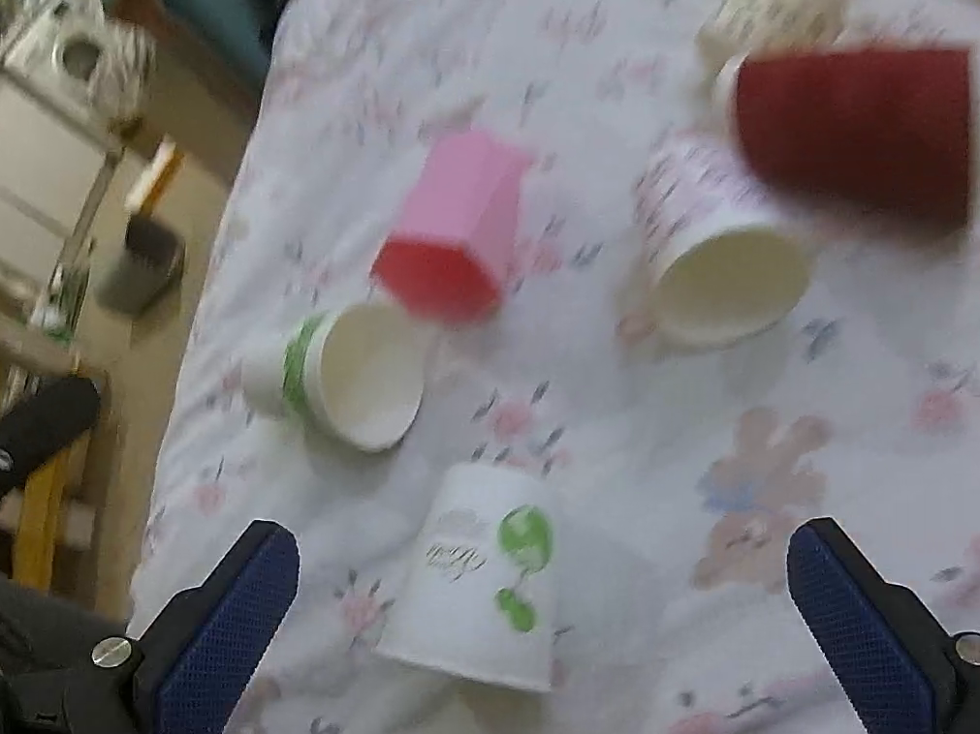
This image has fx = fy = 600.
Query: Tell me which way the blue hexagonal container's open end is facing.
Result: The hexagonal container is pink rather than blue, and its red end faces toward the bottom of the picture.
Query: How wide should I open the fingers to get around the white cup at column 474, row 583? Use centimetres.
Result: 5.5 cm
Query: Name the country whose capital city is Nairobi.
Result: Nairobi is the capital of Kenya.
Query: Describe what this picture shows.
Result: Several paper cups, a pink angular container and a dark red cylindrical object lie on a white floral cloth with a cartoon animal print, with two dark gripper fingers at the bottom edges and a cluttered floor to the left.
